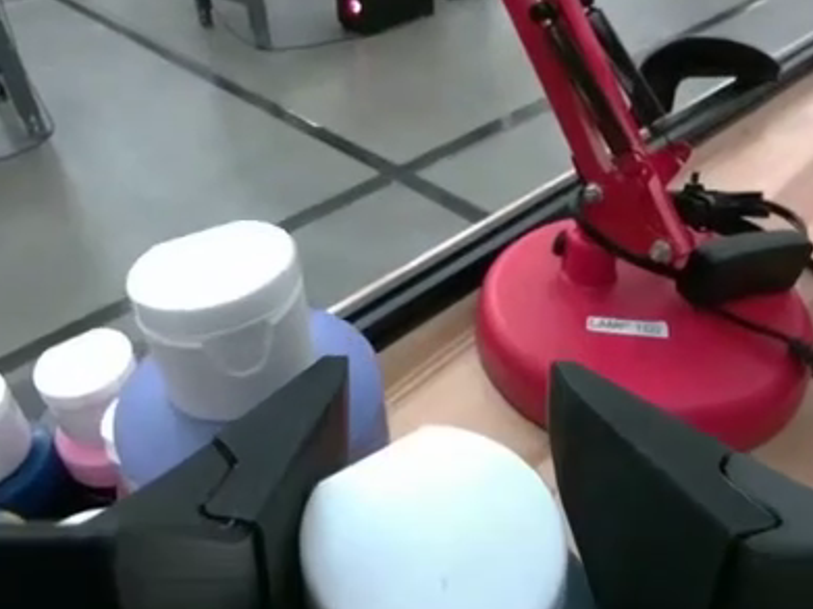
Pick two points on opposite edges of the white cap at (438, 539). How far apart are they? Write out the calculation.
Real size ≈ 2.9 cm
Edges: (300, 539), (564, 539)
Size in pixels = 564 − 300 = 264 px
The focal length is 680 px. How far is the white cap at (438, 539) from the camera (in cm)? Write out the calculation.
Distance = focal length × real size / size in pixels = 680 × 2.9 / 264 = 7.5 cm
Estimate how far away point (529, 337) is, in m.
0.29
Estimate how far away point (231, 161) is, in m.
2.34
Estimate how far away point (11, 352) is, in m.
1.63
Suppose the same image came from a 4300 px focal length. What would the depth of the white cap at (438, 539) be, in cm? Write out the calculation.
Distance = focal length × real size / size in pixels = 4300 × 2.9 / 264 = 47.2 cm
